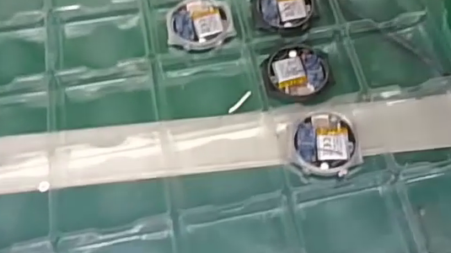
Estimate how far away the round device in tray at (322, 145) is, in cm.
35.6
